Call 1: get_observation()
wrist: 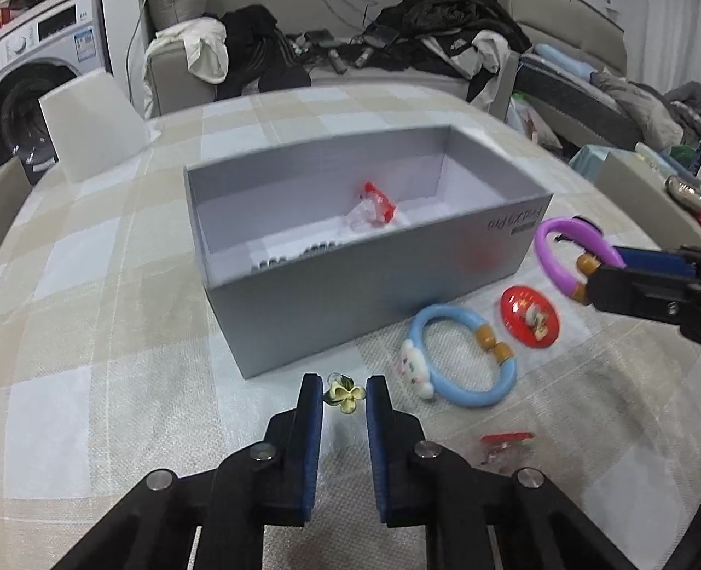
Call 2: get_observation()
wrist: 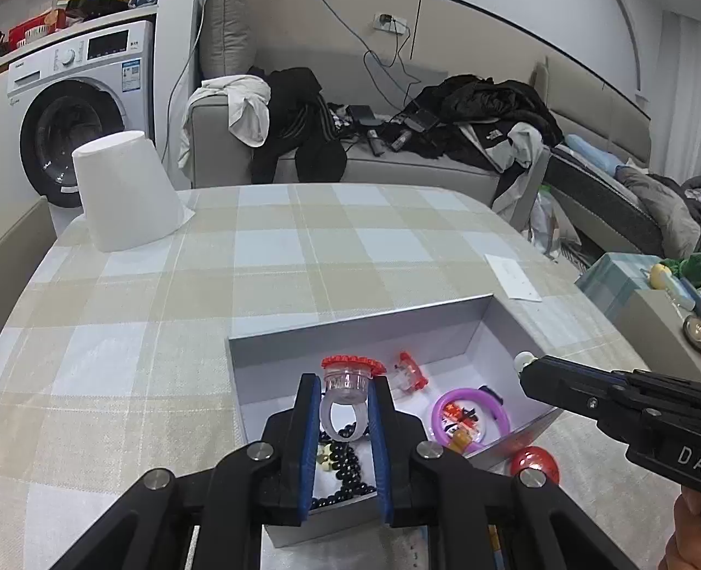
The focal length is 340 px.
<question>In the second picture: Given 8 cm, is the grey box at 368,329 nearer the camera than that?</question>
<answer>No.</answer>
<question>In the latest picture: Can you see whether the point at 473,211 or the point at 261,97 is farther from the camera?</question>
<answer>The point at 261,97.</answer>
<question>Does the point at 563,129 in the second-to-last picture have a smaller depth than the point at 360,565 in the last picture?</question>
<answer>No.</answer>
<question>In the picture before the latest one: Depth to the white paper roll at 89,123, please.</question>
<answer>25.6 cm.</answer>
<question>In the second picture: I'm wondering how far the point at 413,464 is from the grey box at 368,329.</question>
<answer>12.4 cm.</answer>
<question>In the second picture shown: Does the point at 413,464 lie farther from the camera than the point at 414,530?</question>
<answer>No.</answer>
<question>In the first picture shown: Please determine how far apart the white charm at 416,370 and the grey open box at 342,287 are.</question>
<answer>4.8 cm.</answer>
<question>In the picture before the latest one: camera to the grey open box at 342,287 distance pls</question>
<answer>13.3 cm.</answer>
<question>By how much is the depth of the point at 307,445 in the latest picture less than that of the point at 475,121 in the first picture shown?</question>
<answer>34.4 cm.</answer>
